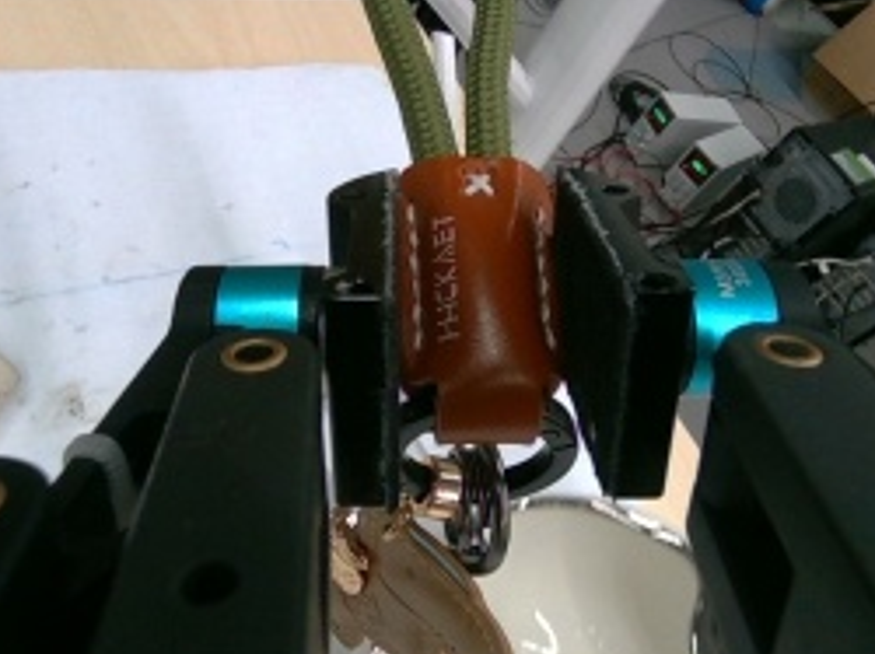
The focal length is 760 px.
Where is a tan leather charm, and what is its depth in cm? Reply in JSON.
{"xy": [474, 285], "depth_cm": 10.5}
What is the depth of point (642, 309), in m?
0.08
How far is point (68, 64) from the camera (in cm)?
41.0
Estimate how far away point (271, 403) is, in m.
0.07
